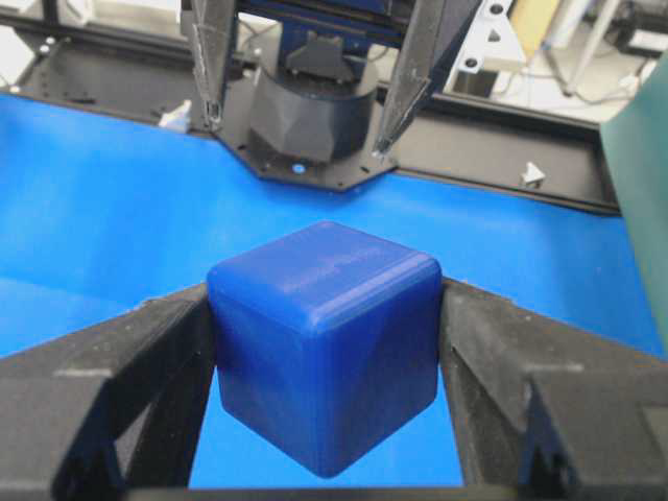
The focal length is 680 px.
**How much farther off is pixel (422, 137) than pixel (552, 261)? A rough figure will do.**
4 inches more distance.

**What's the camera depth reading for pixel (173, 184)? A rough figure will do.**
The depth is 26 inches.

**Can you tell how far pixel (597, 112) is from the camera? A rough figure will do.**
Somewhere near 82 inches.

